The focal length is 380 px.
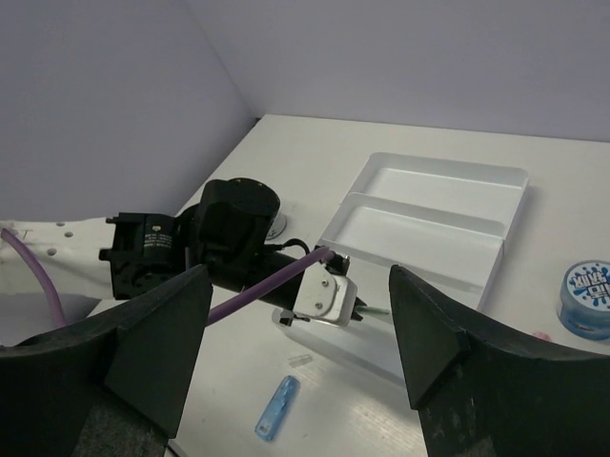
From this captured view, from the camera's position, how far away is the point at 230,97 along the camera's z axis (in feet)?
3.26

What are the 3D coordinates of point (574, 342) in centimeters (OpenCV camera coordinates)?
(30.0, 13.4, 42.5)

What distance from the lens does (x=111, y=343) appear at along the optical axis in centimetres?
7.7

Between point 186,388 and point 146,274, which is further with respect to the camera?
point 146,274

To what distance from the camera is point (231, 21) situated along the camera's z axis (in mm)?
807

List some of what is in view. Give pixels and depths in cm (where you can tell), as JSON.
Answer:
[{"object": "small clear cap", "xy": [298, 361]}, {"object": "tray", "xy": [429, 190], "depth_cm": 63.7}]

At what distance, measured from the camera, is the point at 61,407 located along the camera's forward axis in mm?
63

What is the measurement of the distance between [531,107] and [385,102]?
0.27m

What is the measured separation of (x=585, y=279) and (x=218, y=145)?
0.85 metres

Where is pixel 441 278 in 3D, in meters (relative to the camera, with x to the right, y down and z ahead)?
(0.176, 0.072, 0.511)

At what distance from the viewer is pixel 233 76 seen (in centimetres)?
96.2

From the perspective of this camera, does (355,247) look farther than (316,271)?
Yes

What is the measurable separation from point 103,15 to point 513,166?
0.81 metres

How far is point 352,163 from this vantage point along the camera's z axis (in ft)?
2.50

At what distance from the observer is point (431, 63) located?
0.63m

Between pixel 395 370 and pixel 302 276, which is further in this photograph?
pixel 395 370

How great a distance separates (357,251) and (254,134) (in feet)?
1.68

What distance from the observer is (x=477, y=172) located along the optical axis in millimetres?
599
